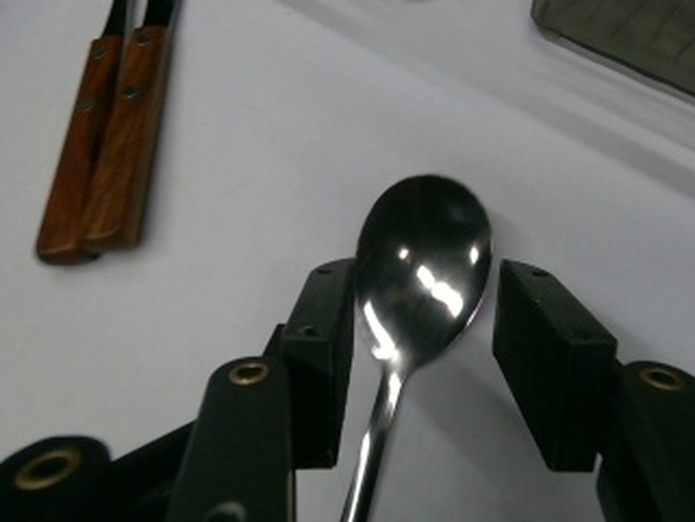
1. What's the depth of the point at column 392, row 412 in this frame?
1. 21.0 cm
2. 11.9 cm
2
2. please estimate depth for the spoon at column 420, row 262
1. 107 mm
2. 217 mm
1
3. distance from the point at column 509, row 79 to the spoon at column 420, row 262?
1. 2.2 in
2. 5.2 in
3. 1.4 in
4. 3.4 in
4
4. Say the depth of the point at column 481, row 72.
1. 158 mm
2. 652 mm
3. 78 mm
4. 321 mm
1
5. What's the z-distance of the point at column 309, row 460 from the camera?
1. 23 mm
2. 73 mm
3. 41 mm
2
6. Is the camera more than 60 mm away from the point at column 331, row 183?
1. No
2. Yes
2
